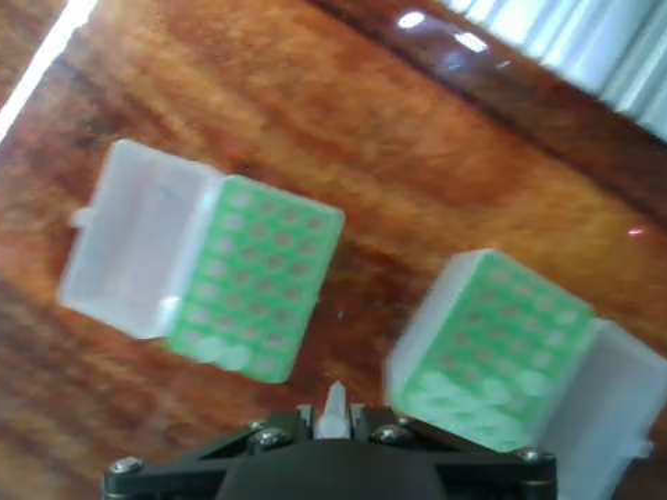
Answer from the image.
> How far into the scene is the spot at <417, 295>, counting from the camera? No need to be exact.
Around 558 mm
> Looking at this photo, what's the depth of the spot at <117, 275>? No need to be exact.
Around 505 mm
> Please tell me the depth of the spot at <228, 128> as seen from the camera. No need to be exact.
Around 559 mm
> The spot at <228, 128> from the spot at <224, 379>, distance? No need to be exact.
Around 224 mm
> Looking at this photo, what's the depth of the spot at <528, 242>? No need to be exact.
Around 556 mm
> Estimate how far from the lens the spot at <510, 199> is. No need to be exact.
Around 555 mm
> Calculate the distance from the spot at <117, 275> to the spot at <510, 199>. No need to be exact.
Around 340 mm
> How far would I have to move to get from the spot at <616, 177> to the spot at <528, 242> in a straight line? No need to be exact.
Around 96 mm
